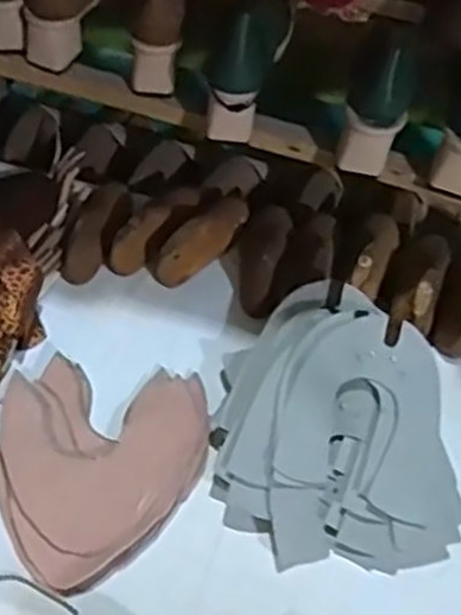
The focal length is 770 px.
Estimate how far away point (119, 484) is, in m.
0.696
